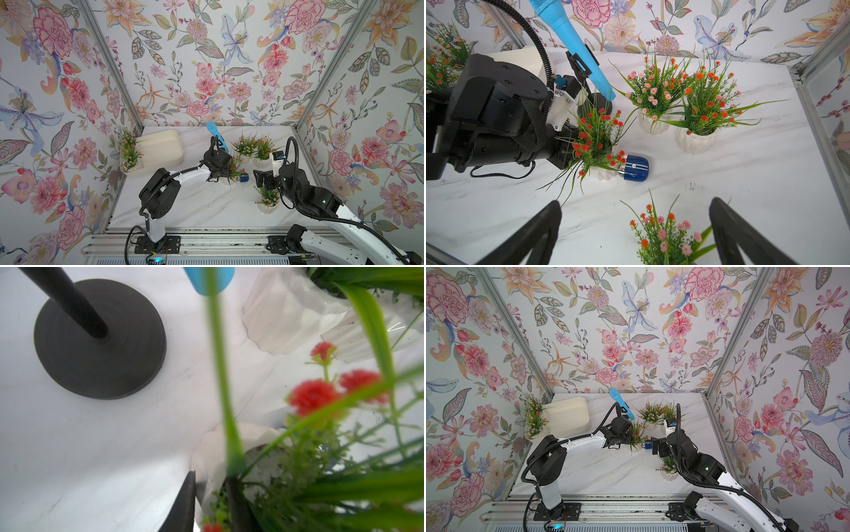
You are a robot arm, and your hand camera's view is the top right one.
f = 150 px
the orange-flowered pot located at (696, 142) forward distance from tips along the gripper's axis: 22 centimeters
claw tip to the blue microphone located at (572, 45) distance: 30 centimeters
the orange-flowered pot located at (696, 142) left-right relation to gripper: right
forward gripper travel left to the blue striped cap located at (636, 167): 21 centimeters
